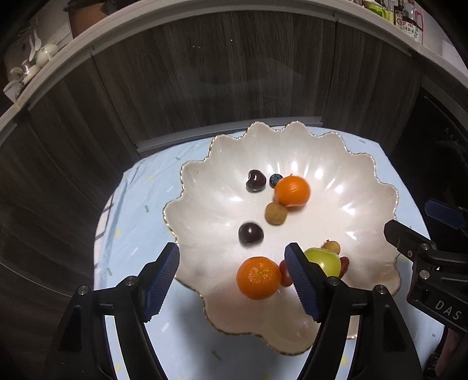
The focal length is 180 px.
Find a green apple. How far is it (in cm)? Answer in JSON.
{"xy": [326, 260], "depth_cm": 15.0}
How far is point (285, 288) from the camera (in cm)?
18.0
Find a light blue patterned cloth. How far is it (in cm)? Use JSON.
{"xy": [140, 234], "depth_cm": 24.0}
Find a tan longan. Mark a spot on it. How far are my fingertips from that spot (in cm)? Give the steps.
Where the fingertips would meet: pixel (231, 245), depth ≈ 13.1 cm
Tan longan: pixel (275, 214), depth ≈ 21.5 cm
Ahead = object depth - fingertip depth = 21.5 - 13.1 = 8.4 cm
Right of the fingertips ≈ 5.4 cm
Down from the fingertips ≈ -1.6 cm
Distance = √(ahead² + right² + down²) = √(8.4² + 5.4² + (-1.6)²) = 10.1 cm
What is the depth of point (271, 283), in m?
0.161
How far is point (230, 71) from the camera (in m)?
0.346
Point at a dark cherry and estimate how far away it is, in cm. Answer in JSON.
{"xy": [255, 181], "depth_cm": 24.6}
